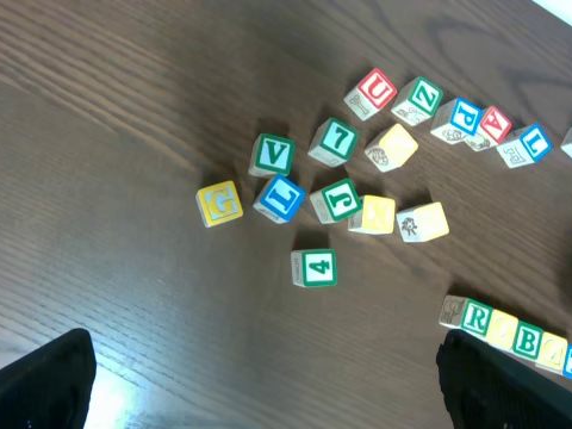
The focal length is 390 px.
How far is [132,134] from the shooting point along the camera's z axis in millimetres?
322

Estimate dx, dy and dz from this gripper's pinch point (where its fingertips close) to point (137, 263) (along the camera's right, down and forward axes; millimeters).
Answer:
(-117, 7, 219)

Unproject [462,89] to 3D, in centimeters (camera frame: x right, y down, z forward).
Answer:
(18.7, -13.2, 42.1)

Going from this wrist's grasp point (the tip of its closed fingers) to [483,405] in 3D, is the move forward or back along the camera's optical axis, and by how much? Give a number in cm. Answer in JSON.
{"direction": "back", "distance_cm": 1.8}

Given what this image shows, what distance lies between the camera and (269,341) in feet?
1.11

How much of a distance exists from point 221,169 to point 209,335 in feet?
0.47

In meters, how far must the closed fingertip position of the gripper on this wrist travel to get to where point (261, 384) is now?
0.27

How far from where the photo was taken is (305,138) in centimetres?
36.6

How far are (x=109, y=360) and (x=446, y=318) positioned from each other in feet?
1.01

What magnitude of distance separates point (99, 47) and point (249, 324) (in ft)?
0.89

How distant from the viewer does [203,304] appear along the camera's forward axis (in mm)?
326

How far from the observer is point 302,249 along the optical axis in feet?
1.17

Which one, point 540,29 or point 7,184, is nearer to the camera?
point 7,184

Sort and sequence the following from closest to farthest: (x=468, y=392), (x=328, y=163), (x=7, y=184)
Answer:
(x=468, y=392)
(x=7, y=184)
(x=328, y=163)

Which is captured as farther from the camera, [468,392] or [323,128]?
[323,128]

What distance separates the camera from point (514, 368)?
0.244 ft

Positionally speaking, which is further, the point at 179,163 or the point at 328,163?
the point at 328,163

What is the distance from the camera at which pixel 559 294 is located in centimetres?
43.1

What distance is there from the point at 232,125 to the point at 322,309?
0.18 metres

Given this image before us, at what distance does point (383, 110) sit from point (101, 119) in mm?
263

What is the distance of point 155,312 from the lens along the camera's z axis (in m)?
0.32

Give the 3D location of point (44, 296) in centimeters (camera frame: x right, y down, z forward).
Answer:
(-19.0, 6.4, 29.3)

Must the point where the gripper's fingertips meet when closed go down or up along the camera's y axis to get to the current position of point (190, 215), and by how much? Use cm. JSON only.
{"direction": "up", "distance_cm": 3.3}

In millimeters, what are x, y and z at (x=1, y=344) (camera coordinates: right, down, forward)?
(-218, 100, 282)

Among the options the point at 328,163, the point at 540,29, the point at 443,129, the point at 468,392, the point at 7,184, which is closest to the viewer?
the point at 468,392

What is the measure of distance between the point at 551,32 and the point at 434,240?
29.3 centimetres

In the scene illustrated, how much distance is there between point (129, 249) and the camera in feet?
1.03
